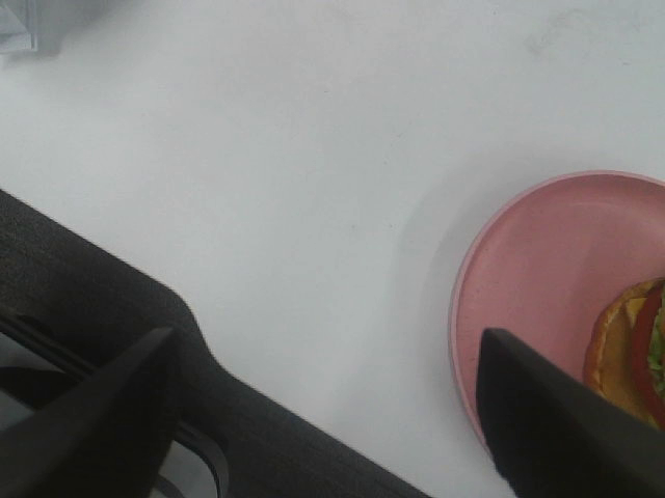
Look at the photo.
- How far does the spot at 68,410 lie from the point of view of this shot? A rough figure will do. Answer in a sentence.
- The range from the camera to the spot at 68,410 is 8 centimetres.
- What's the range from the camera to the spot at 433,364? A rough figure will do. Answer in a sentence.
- In this image, the depth of the spot at 433,364 is roughly 31 centimetres.
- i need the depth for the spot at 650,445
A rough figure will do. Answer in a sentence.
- Judging by eye, the spot at 650,445 is 7 centimetres from the camera.
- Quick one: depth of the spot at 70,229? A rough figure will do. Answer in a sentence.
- The distance between the camera and the spot at 70,229 comes out to 32 centimetres.
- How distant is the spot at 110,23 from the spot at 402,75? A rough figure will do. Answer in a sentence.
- The segment joining the spot at 402,75 and the spot at 110,23 has a length of 20 centimetres.
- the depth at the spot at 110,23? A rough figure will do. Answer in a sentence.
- The range from the camera to the spot at 110,23 is 36 centimetres.
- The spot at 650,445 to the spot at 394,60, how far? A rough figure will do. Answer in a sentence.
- Measured in 3D, the distance from the spot at 650,445 to the spot at 394,60 is 33 centimetres.
